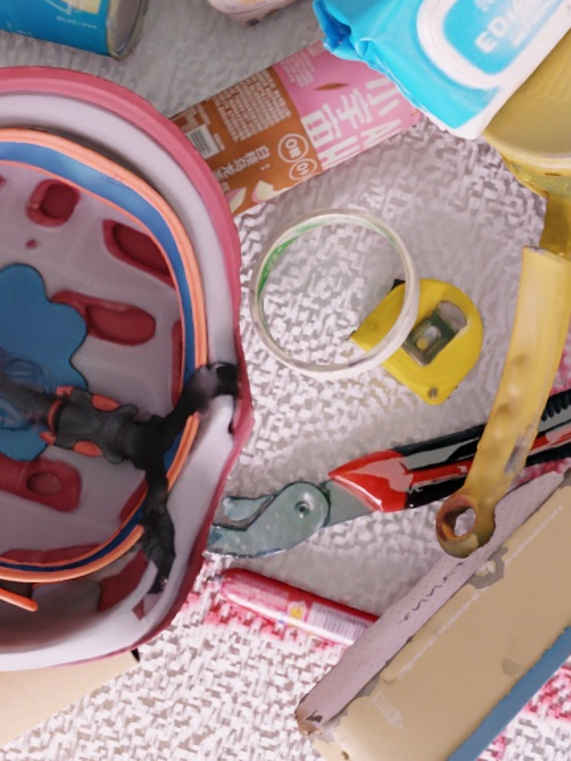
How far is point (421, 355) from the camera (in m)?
0.591
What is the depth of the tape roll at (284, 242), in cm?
59.9
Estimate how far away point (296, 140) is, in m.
0.565
